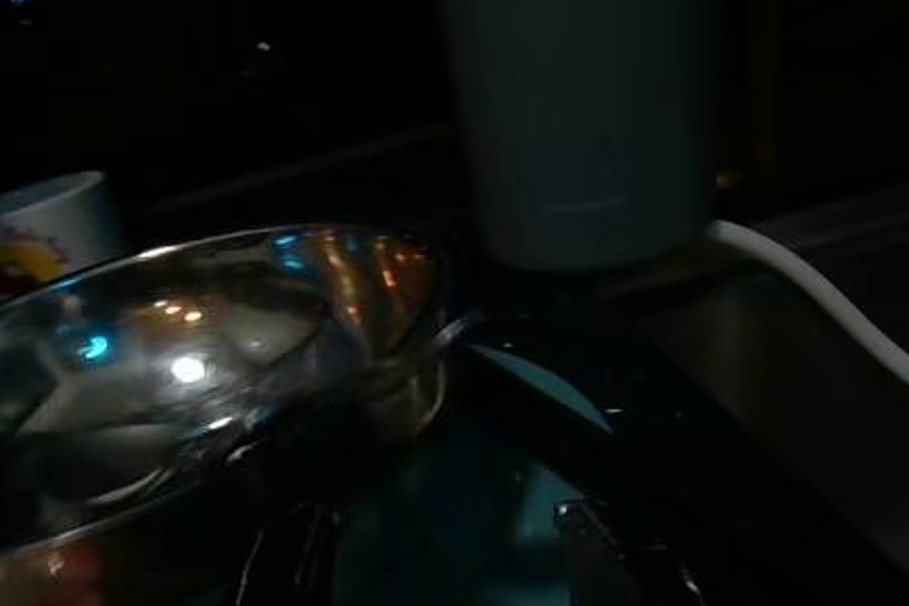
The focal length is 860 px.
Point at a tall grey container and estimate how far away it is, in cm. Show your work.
Position in the image: (584, 90)
Edge pixels: (458, 104), (715, 104)
Apparent size = 715 − 458 = 257 px
True size ≈ 11.8 cm
Distance from the camera = focal length × true size / apparent size = 860 × 11.8 / 257 = 39.5 cm
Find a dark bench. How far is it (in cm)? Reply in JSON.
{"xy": [843, 544], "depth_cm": 21.1}
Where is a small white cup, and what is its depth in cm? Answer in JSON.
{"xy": [28, 226], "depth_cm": 43.2}
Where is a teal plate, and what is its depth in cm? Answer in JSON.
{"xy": [433, 602], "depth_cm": 20.8}
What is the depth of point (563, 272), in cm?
41.2
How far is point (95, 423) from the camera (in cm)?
26.3
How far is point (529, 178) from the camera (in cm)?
39.7
